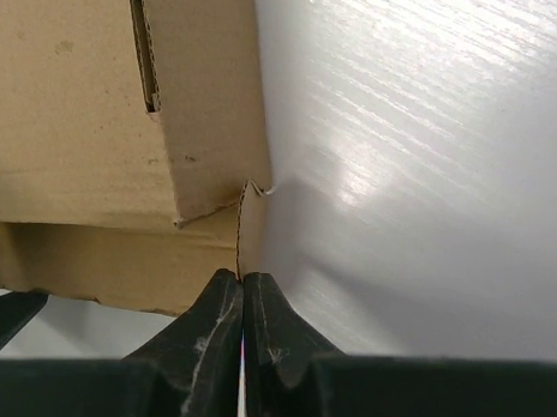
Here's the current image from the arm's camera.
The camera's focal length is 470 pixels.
Measured from the camera, pixel (287, 37) sits behind pixel (323, 348) by 2.9 inches.
The distance from pixel (154, 216) to pixel (246, 201) is 1.2 inches.
The distance from the camera to pixel (154, 216) is 5.3 inches.
In this photo, of pixel (246, 201) and pixel (107, 71), the one closer to the camera is pixel (107, 71).
From where the picture was taken, pixel (25, 46) is about 5.6 inches away.
